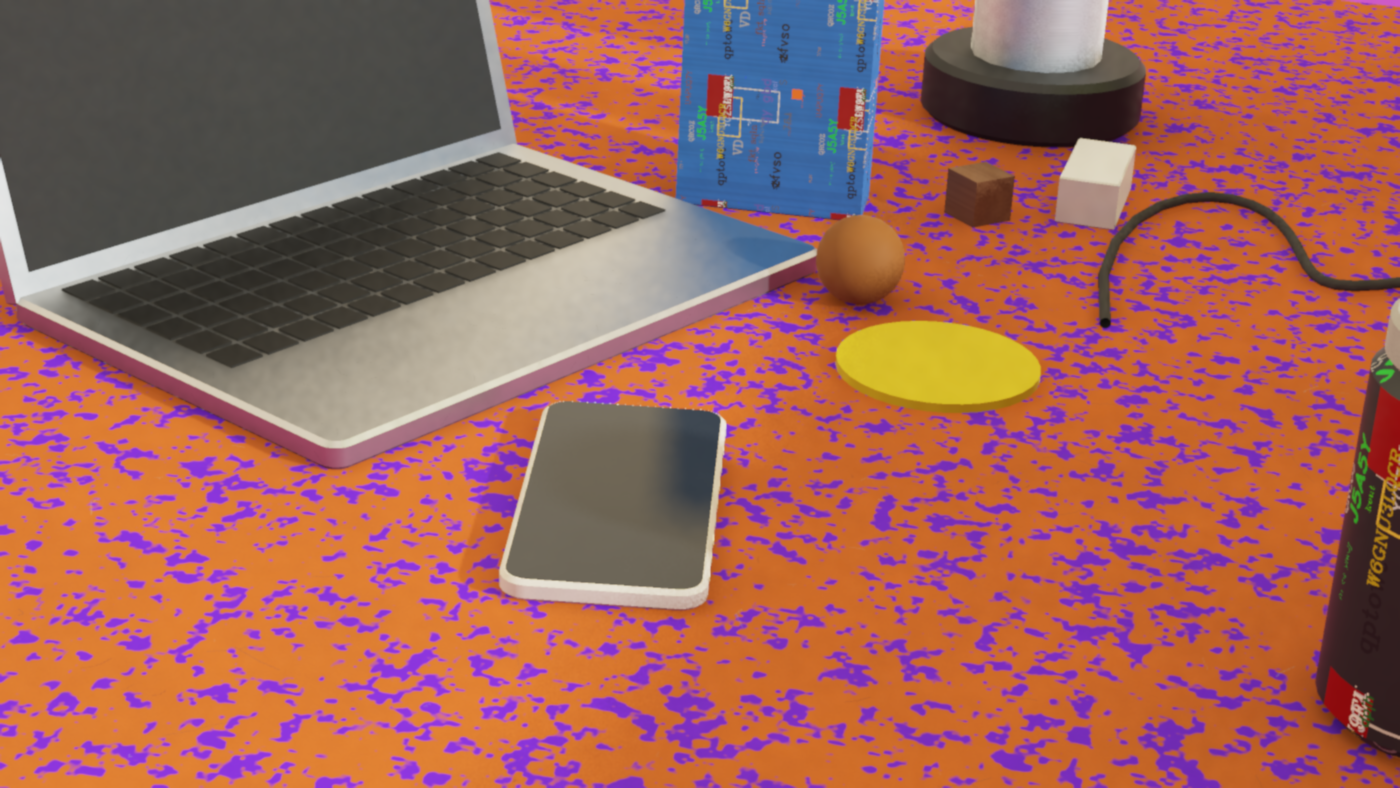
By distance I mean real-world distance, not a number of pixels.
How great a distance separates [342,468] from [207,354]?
0.097 meters

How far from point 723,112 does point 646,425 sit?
274 millimetres

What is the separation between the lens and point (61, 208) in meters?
1.040

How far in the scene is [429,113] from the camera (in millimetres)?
1193

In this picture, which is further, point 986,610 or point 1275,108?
point 1275,108

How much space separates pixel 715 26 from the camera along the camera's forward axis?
1.161 meters

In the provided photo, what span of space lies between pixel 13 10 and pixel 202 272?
5.32 inches

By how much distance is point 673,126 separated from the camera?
1.310 metres

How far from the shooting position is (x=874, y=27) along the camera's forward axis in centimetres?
114.8

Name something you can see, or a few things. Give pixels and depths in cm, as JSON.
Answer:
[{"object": "laptop", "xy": [328, 217], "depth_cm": 112.6}, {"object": "ball", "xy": [860, 259], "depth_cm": 107.0}]

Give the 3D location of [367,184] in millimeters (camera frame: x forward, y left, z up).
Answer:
(1166, 159, 100)

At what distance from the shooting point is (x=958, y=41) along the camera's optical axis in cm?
135.9

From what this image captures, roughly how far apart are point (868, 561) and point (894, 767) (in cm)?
13.3

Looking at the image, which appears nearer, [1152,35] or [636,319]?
[636,319]

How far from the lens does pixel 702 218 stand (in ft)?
3.775

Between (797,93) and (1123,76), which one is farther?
(1123,76)

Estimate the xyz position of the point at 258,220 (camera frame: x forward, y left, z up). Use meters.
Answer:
(1.118, 0.202, 0.080)

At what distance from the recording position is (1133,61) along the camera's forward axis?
1.339 meters
